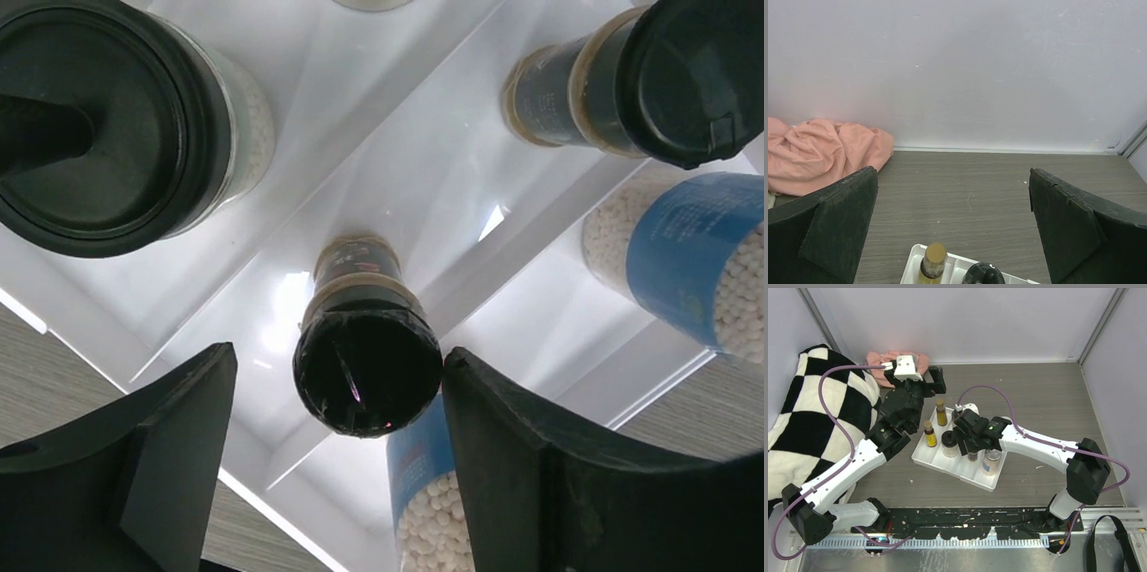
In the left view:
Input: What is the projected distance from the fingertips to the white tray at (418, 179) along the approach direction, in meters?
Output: Around 0.103 m.
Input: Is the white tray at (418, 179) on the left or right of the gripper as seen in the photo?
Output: Right.
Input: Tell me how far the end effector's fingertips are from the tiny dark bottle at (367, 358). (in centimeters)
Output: Around 2.5 cm.
